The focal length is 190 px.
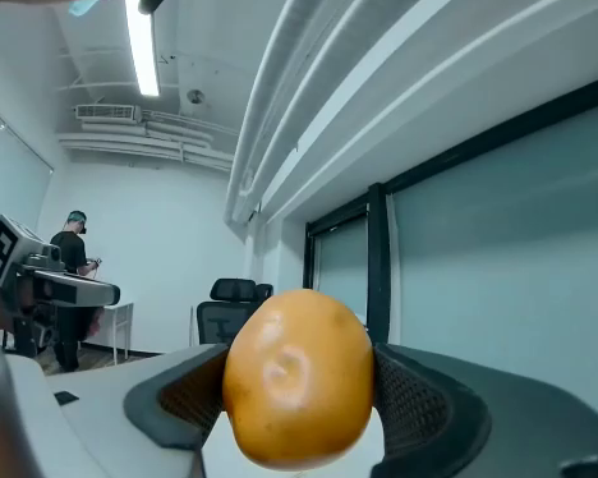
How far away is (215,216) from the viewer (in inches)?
110.91

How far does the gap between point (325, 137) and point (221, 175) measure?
2.379 meters

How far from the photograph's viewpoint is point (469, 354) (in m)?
0.563

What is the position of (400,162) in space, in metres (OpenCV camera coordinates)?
(0.533, -0.408, 0.919)

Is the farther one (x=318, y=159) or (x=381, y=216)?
(x=318, y=159)

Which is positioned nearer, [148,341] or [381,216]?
[381,216]

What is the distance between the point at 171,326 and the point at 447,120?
3.310 m

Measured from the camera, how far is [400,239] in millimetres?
1044

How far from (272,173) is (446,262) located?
1.311 metres

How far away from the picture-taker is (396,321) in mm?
958

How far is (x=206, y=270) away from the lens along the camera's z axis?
260.7 cm

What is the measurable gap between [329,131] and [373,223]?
0.619m

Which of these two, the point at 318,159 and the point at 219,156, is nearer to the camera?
the point at 318,159

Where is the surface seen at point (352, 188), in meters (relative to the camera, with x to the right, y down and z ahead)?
(0.356, -0.344, 1.262)

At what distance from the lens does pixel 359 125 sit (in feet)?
3.134

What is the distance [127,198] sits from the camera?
88.89 inches

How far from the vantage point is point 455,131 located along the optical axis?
62.6 cm
